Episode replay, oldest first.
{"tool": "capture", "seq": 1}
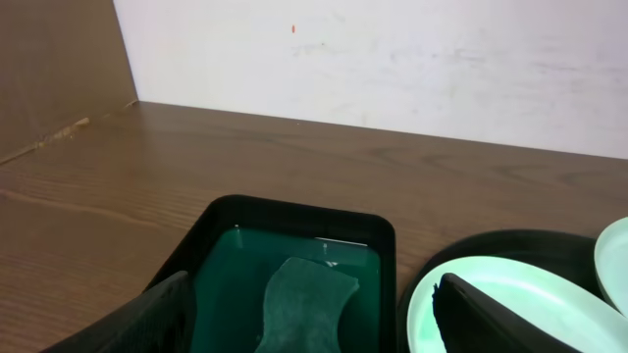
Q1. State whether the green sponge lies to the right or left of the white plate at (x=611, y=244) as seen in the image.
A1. left

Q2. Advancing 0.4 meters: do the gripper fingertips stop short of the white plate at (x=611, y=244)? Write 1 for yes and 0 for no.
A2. 0

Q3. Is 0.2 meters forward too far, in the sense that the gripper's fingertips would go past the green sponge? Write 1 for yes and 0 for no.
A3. 1

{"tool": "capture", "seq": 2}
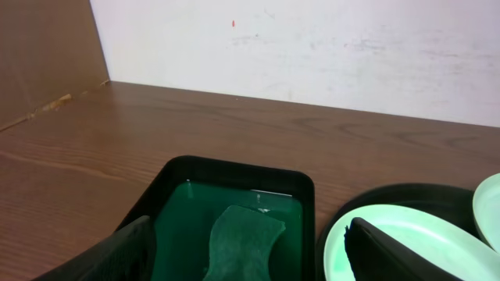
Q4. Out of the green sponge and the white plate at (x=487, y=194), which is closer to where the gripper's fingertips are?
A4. the green sponge

